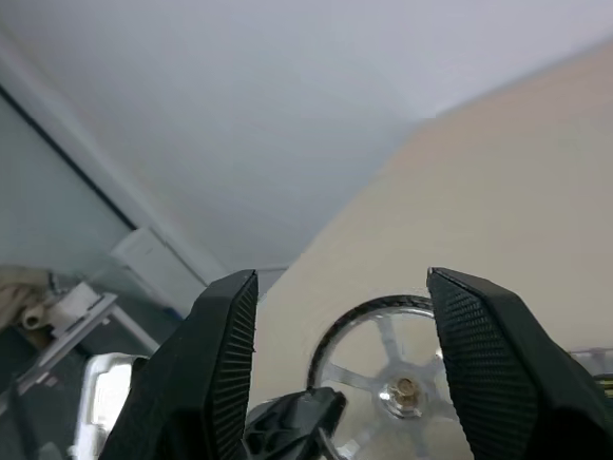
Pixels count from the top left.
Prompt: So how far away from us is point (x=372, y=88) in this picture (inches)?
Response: 33.4 in from the camera.

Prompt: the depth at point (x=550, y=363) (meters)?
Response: Depth: 0.063 m.

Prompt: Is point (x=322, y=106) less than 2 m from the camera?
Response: Yes.

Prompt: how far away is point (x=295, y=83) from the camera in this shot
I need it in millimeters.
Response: Its depth is about 938 mm.

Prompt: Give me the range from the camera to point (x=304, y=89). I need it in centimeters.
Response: Somewhere near 93.3 cm.

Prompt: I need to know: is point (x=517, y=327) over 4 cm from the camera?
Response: Yes.

